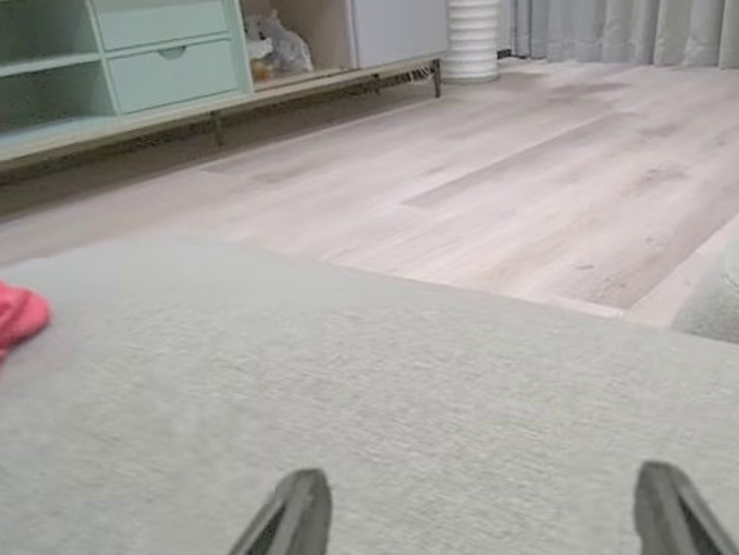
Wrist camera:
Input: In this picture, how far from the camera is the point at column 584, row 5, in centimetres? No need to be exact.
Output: 376 centimetres
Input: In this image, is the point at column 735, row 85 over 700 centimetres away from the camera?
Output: nope
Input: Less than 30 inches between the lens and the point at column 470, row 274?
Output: nope
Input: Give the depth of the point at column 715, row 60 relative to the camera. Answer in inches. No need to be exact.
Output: 135 inches
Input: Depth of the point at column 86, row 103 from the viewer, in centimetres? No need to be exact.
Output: 220 centimetres
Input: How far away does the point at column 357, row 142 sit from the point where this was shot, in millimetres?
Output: 2553 millimetres
